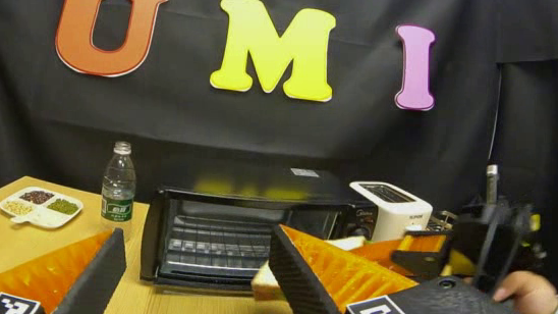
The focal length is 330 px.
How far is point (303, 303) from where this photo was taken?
112mm

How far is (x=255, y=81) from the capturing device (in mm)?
803

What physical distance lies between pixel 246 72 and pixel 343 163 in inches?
15.13

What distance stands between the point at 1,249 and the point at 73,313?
17.97 inches

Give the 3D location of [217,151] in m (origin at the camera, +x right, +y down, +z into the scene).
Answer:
(-0.152, -0.014, 0.798)

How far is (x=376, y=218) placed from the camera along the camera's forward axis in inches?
17.85

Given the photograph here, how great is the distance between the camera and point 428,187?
3.145 feet

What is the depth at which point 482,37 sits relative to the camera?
0.884 meters

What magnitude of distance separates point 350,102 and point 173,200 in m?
0.622

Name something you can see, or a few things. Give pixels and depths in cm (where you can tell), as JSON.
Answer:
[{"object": "water bottle", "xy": [117, 186]}, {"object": "divided plate", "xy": [41, 206], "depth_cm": 49.7}, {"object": "black electric oven", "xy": [220, 222], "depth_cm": 61.3}]

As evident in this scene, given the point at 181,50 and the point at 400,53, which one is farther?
the point at 400,53

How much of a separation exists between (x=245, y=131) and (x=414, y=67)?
546 mm

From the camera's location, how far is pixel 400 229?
54.0cm

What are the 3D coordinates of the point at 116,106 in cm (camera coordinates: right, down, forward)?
(-39.0, -12.9, 70.4)

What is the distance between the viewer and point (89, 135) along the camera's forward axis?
2.282 feet

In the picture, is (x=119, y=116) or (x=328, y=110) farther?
(x=328, y=110)

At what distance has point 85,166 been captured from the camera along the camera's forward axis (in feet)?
2.336

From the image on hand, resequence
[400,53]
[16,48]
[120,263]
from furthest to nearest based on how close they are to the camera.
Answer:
[400,53], [16,48], [120,263]
